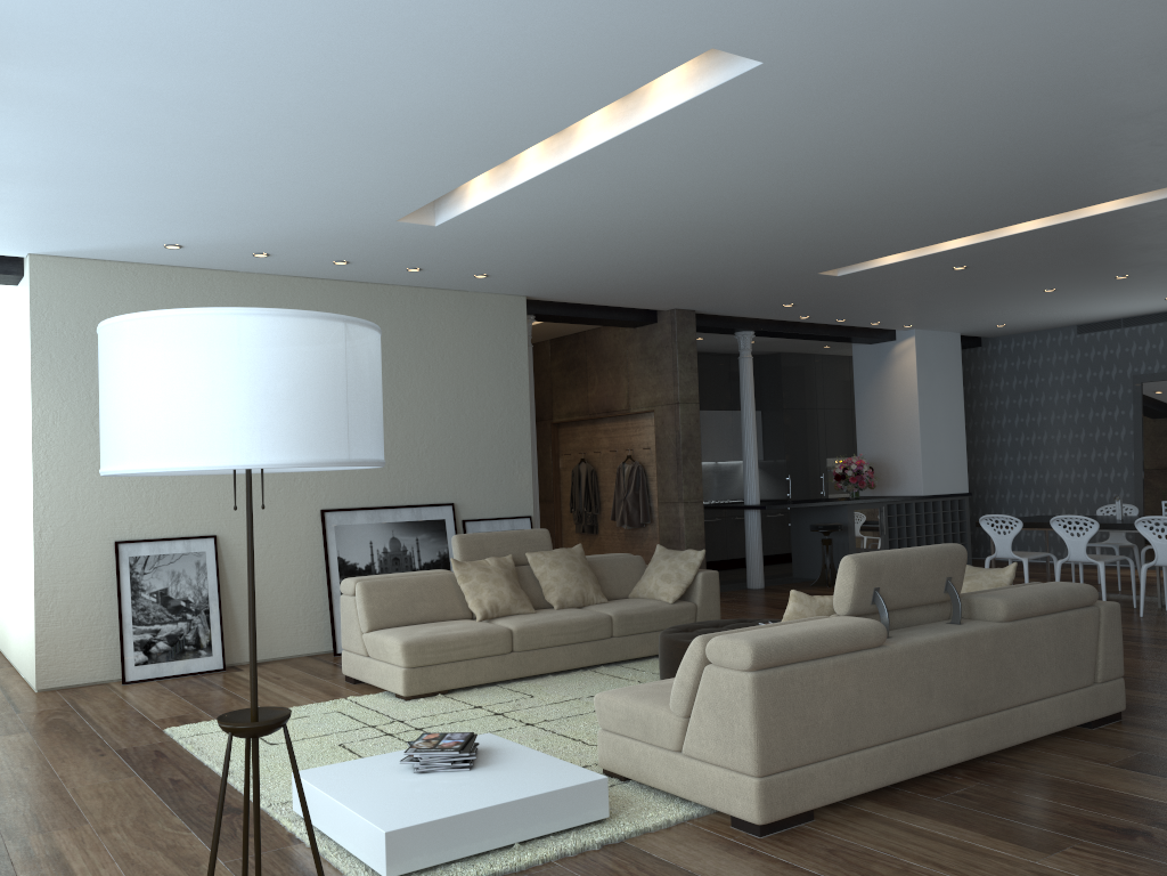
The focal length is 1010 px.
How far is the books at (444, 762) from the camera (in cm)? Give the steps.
Edges: (413, 767), (476, 758)
True size ≈ 25.9 cm
Size in the image = √((476 - 413)² + (767 - 758)²) = 64 px
Depth = focal length × true size / size in the image = 1010 × 25.9 / 64 = 408.7 cm
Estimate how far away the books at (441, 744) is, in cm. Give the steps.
Edges: (409, 744), (473, 742)
True size ≈ 26.2 cm
Size in the image = √((473 - 409)² + (744 - 742)²) = 64 px
Depth = focal length × true size / size in the image = 1010 × 26.2 / 64 = 413.5 cm
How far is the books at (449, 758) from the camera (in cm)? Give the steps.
Edges: (413, 768), (477, 755)
True size ≈ 26.2 cm
Size in the image = √((477 - 413)² + (768 - 755)²) = 65 px
Depth = focal length × true size / size in the image = 1010 × 26.2 / 65 = 407.1 cm
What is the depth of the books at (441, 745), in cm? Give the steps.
Edges: (409, 745), (475, 741)
True size ≈ 26.7 cm
Size in the image = √((475 - 409)² + (745 - 741)²) = 66 px
Depth = focal length × true size / size in the image = 1010 × 26.7 / 66 = 408.6 cm
